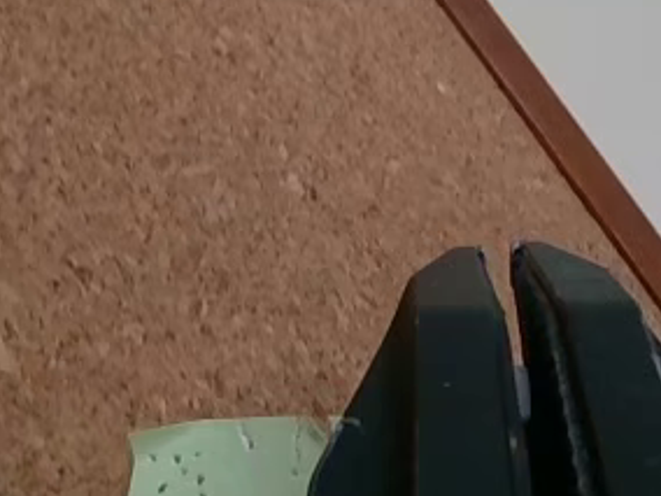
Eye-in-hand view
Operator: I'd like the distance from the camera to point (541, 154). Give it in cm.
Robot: 21cm
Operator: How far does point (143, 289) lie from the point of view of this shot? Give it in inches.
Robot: 5in
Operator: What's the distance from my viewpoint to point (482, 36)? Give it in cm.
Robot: 22cm
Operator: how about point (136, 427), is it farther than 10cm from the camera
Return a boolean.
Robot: true
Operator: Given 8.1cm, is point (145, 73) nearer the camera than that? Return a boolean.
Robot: false
